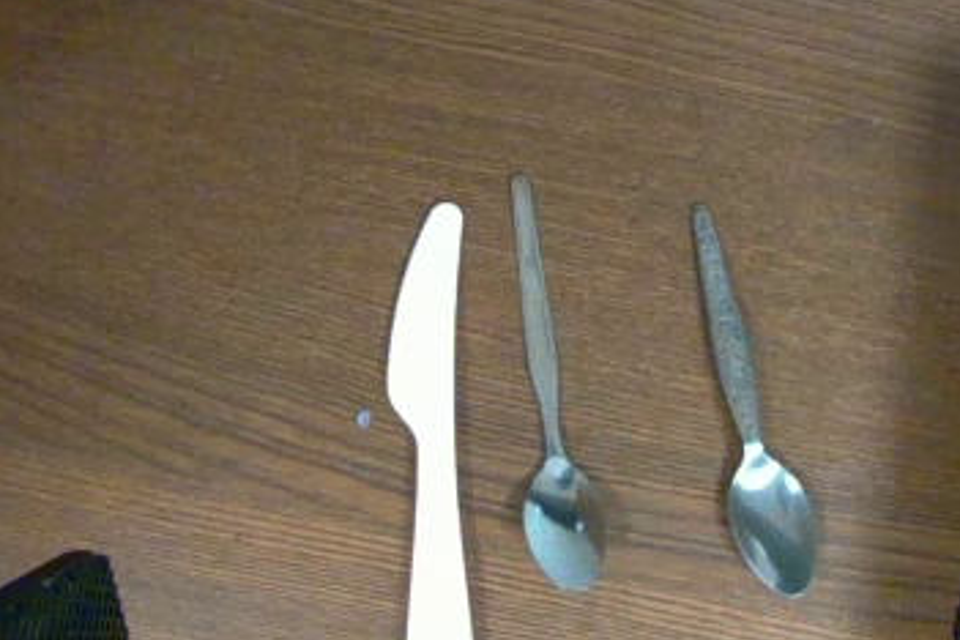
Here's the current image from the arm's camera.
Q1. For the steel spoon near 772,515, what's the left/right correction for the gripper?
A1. right: 0.076 metres

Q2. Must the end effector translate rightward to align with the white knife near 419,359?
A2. nope

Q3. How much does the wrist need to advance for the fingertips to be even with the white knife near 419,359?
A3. 0.191 metres

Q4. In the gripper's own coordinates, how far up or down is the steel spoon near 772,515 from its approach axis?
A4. down: 0.128 metres

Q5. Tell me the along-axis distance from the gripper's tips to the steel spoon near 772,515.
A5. 0.163 metres

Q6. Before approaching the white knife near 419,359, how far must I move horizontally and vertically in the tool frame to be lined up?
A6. left: 0.043 metres / down: 0.085 metres

